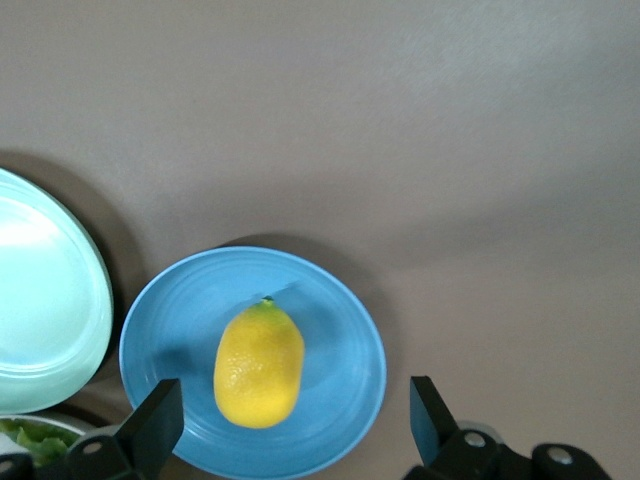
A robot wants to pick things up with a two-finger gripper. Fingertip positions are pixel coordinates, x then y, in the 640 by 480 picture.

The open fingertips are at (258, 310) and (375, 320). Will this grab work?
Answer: No

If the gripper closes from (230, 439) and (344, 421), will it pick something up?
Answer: No

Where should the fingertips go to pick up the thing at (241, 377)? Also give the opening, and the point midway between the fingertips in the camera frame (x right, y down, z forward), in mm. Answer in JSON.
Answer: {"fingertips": [[205, 352], [319, 360]], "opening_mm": 80, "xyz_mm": [-42, 80, 270]}

